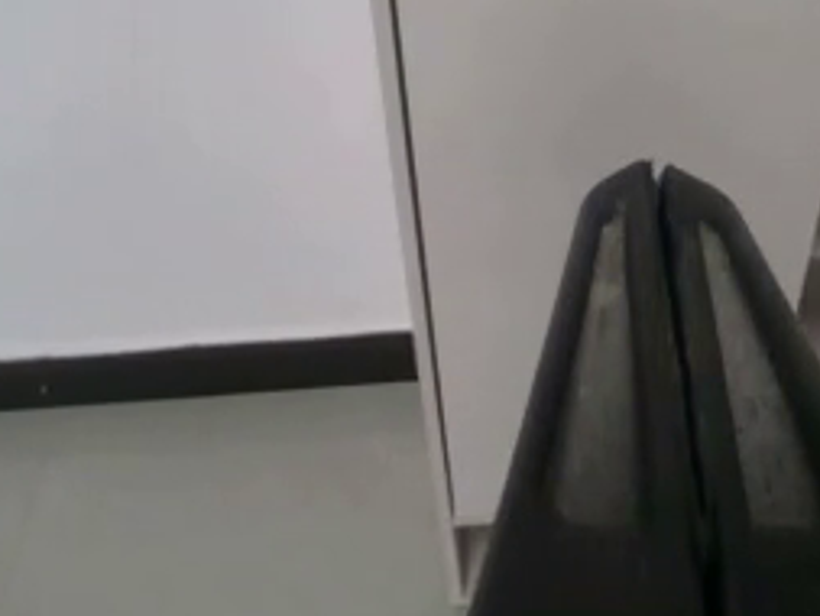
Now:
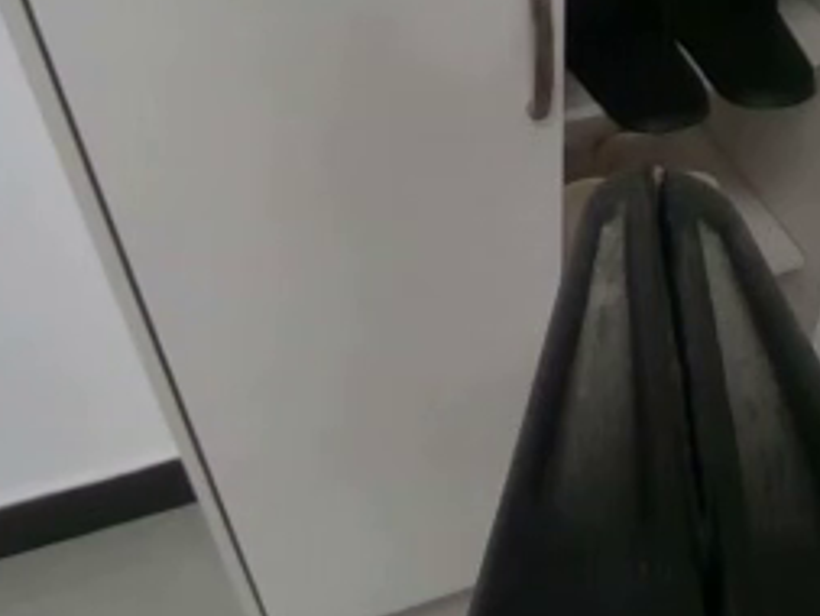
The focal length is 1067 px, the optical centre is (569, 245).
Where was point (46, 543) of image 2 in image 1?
[254, 391]
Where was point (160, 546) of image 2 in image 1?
[356, 416]
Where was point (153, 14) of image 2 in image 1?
out of view
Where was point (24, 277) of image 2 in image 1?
[283, 118]
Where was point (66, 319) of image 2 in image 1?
[313, 169]
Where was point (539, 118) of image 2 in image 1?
out of view
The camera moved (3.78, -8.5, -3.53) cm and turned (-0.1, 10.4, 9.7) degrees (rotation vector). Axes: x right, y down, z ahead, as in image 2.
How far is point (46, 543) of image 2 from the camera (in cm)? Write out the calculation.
Same point in image 1: (254, 391)
Lens distortion: small
Without the rotation = (254, 391) rotated by (0.1, -10.4, -9.7) degrees = (62, 471)
Shift in y = 471 − 543 = -72 px
Pixels from centre = 471 − 245 = 226 px
Depth = (focal length × move down − pixels from centre × move ahead) / shift = (1067 × (-8.5) − 226 × (-3.53)) / (-72) = (-9069.5 − (-797.78)) / (-72) = -8271.72 / (-72) = 114.9 cm
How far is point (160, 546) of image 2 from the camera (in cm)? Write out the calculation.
Same point in image 1: (356, 416)
Lens distortion: small
Without the rotation = (356, 416) rotated by (0.1, -10.4, -9.7) degrees = (180, 475)
Shift in y = 475 − 546 = -71 px
Pixels from centre = 475 − 245 = 230 px
Depth = (focal length × move down − pixels from centre × move ahead) / shift = (1067 × (-8.5) − 230 × (-3.53)) / (-71) = (-9069.5 − (-811.9)) / (-71) = -8257.6 / (-71) = 116.3 cm
